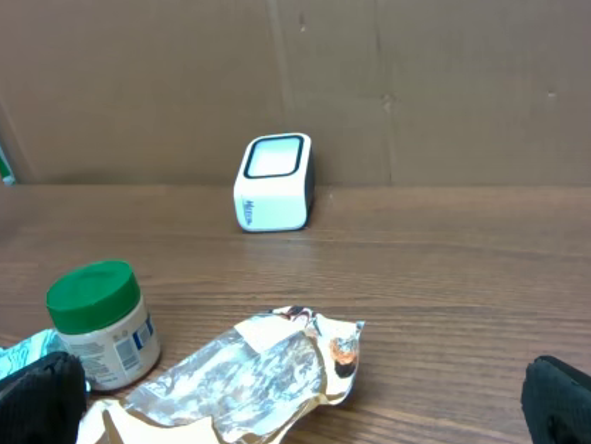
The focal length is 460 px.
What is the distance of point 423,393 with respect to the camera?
0.32 metres

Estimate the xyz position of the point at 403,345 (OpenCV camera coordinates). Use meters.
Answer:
(0.084, 0.096, 0.360)

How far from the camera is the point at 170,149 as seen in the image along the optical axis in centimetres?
78.2

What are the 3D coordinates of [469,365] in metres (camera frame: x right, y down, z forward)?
(0.126, 0.103, 0.331)

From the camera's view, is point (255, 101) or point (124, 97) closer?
point (255, 101)

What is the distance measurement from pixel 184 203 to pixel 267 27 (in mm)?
282

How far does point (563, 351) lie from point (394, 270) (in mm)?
165

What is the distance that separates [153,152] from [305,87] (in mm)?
319

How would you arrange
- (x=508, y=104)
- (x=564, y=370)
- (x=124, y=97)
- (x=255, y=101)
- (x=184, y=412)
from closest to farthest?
(x=564, y=370), (x=184, y=412), (x=508, y=104), (x=255, y=101), (x=124, y=97)

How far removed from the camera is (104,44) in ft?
2.42

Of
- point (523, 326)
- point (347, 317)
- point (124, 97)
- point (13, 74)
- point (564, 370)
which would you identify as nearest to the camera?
point (564, 370)

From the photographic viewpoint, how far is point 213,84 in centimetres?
68.6

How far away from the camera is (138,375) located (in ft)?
1.20

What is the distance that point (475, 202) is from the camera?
551mm

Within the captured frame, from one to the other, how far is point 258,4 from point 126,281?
1.387 feet

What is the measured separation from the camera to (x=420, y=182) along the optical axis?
0.62m

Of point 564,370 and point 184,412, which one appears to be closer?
point 564,370

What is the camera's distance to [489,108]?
1.783 ft

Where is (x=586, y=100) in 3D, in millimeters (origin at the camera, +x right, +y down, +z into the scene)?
(324, -136, 498)

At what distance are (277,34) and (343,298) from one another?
0.38 m

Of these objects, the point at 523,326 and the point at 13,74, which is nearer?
the point at 523,326

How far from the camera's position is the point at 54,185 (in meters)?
0.90

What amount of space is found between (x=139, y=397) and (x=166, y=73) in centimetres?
54.5
